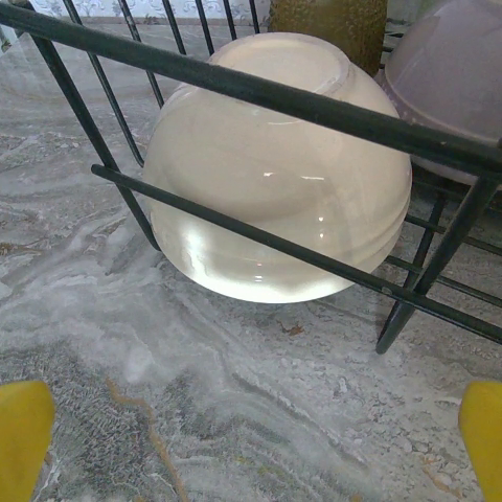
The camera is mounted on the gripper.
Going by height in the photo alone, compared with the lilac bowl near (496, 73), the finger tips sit lower.
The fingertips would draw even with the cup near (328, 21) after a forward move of 194 mm.
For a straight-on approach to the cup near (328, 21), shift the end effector 41 mm to the right and 90 mm up.
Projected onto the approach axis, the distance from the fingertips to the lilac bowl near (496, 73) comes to 116 mm.
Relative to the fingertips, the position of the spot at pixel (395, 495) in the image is lower.
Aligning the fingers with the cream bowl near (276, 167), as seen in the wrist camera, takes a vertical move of 40 mm up.
